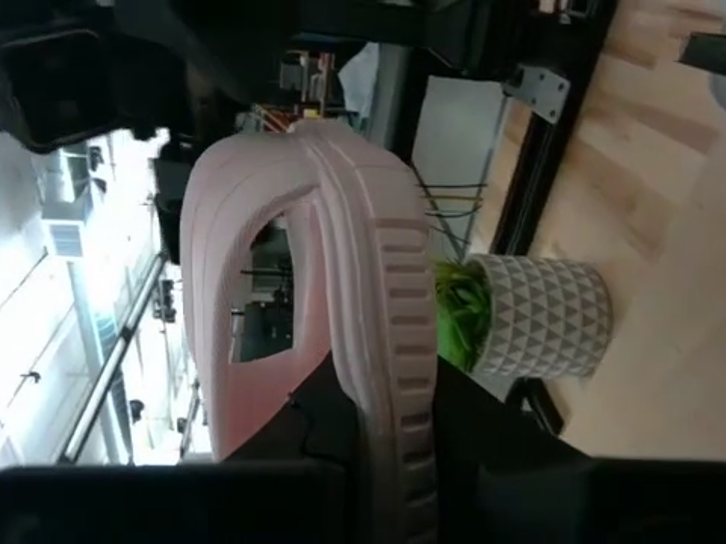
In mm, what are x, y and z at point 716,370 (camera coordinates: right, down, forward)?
(188, 53, 271)

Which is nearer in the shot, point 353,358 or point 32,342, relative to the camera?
point 353,358

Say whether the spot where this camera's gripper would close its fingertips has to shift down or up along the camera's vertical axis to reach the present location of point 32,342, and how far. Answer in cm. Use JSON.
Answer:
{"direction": "down", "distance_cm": 49.3}

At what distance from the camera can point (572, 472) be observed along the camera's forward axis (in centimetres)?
4.3

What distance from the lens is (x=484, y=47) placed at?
516 millimetres

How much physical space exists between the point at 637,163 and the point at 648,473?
0.513m

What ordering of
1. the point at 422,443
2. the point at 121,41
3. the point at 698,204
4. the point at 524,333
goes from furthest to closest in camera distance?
the point at 524,333 → the point at 698,204 → the point at 121,41 → the point at 422,443

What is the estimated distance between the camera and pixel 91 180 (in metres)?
3.628

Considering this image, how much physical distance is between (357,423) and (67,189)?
4.026 metres

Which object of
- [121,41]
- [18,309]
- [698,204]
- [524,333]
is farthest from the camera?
[18,309]

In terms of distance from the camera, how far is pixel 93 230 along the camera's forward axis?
11.909 feet

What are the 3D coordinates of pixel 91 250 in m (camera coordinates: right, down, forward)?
(-2.077, -0.168, 3.607)

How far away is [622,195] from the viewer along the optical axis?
0.495 metres

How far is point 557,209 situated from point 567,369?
0.202m

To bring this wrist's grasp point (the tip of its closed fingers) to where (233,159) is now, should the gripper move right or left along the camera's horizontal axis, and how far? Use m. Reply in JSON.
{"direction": "left", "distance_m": 0.033}

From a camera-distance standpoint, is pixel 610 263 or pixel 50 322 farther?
pixel 50 322

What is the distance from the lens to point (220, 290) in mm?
107

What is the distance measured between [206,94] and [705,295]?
0.943ft

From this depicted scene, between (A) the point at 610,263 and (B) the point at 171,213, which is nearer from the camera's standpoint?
(B) the point at 171,213

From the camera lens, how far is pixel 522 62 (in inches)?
22.21

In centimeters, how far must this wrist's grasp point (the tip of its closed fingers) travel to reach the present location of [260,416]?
4.8

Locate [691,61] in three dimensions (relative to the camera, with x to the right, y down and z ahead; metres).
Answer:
(0.121, -0.078, 0.188)

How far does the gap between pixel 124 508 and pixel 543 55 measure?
0.613m

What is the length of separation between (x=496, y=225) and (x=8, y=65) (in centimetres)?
67.2

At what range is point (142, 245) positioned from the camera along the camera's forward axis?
13.916ft

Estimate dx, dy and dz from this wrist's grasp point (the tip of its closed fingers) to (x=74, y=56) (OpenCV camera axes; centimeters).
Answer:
(-12.5, -11.1, 8.9)

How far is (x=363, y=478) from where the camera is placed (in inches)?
2.92
